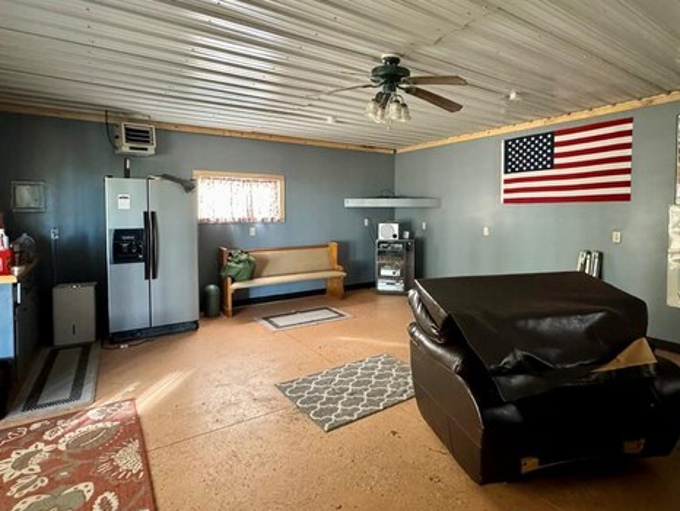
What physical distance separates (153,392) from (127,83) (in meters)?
2.71

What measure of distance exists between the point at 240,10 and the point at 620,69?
307cm

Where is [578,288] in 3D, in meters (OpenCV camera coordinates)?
(1.49, 0.19, 2.38)

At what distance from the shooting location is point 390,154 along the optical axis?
7224 millimetres

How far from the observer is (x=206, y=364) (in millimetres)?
3765

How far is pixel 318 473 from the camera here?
2250 mm

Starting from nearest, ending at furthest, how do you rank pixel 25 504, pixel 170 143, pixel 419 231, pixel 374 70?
pixel 25 504 < pixel 374 70 < pixel 170 143 < pixel 419 231

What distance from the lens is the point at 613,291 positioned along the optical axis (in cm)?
234

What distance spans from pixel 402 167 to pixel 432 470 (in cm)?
575

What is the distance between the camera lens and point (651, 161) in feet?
12.8

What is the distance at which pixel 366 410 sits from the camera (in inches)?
114

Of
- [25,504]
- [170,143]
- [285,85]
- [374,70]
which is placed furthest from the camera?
[170,143]

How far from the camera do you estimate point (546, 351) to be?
1924 mm

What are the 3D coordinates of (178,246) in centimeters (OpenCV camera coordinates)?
(-193, -14, 459)

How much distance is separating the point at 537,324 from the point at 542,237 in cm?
349

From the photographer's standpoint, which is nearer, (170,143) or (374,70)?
(374,70)

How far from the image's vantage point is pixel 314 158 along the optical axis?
20.8ft

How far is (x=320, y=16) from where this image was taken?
7.18 ft

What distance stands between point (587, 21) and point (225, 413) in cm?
358

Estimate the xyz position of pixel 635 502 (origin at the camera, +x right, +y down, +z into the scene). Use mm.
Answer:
(1485, 1227, 2008)

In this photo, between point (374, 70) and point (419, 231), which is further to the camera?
point (419, 231)

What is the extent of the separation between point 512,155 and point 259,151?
3707 mm
